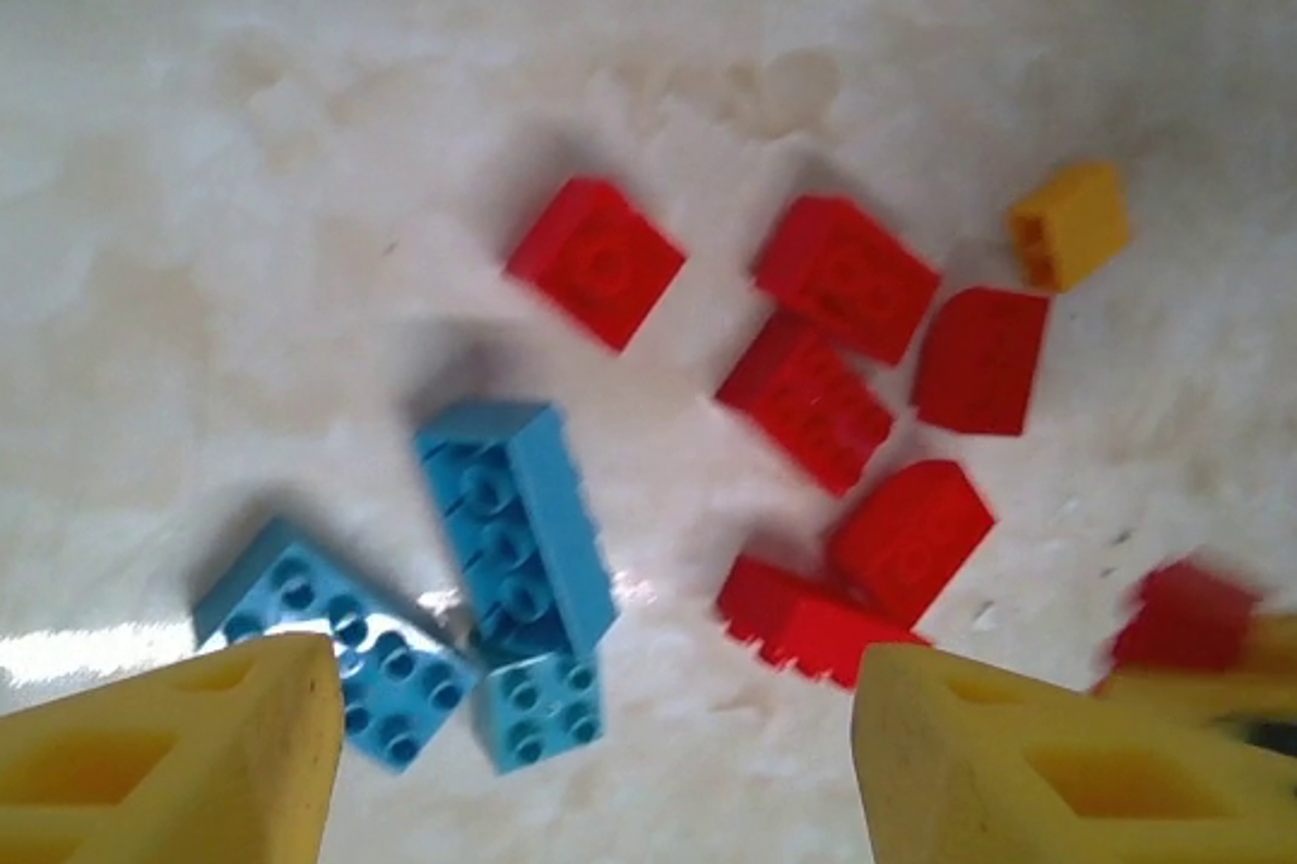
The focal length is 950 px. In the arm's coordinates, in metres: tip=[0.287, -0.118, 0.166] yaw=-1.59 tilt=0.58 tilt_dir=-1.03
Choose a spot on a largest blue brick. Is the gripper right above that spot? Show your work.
Largest blue brick: pixel (499, 465)
Where the gripper would land: (289, 394)
Gap right in the picture ≈ 0.043 m
Gap up in the picture ≈ -0.017 m
Picture right, in the arm's axes = (cos(yaw), sin(yaw)) = (cos(-1.59), sin(-1.59)) = (-0.019, -1.000)
Picture up, in the arm's axes = (-sin(yaw), cos(yaw)) = (1.000, -0.019)
Move = gap right * picture right + gap up * picture up = 0.043 * (-0.019, -1.000) + (-0.017) * (1.000, -0.019) = (-0.018, -0.043) m
Target = tip + move = (0.287, -0.118) + (-0.018, -0.043) = (0.269, -0.161) m
Distance to move = sqrt((-0.018)^2 + (-0.043)^2) = 0.047 m
Lined up (within 0.02 m)? 0.047 >= 0.02, so no
